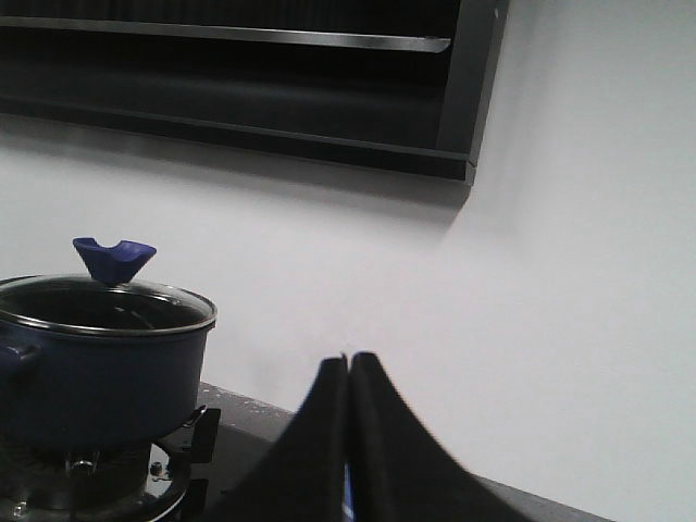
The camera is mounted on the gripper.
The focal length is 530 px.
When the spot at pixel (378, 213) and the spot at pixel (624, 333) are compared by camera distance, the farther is the spot at pixel (378, 213).
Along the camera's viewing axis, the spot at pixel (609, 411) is 21.3 inches out.
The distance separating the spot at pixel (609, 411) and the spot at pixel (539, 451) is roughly 3.3 inches.
